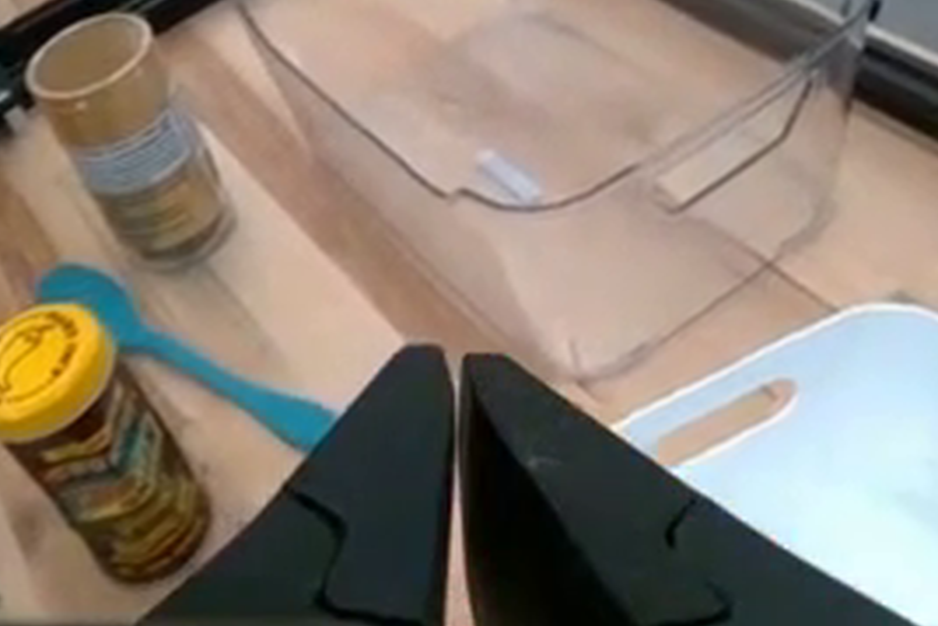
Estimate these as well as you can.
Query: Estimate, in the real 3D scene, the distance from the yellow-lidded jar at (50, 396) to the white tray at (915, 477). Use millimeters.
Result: 275 mm
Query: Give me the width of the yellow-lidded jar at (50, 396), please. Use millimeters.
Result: 46 mm
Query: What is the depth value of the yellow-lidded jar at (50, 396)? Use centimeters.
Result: 35.8 cm
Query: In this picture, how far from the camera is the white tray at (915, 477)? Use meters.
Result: 0.359 m
